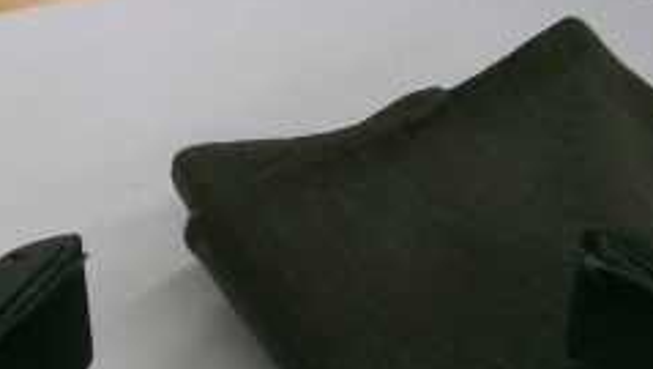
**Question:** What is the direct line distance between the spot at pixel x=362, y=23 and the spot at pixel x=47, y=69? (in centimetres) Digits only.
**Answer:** 18.5

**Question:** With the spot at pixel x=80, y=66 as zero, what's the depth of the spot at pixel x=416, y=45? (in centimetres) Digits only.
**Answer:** 6.1

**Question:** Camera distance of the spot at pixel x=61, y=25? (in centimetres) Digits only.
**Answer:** 32.8

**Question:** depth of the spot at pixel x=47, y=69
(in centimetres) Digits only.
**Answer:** 29.1

